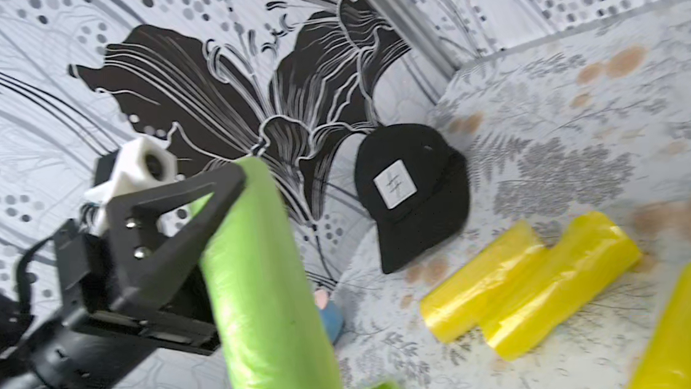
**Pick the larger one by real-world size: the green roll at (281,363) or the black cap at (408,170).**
the black cap

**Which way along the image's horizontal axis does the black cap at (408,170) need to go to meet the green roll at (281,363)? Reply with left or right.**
left

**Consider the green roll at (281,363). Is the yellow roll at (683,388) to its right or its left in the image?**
right

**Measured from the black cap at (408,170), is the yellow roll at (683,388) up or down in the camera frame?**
down

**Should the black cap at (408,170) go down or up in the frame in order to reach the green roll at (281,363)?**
down

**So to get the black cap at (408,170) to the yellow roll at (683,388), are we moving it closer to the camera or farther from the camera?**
closer

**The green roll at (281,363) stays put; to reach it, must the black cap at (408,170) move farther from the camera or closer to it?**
closer

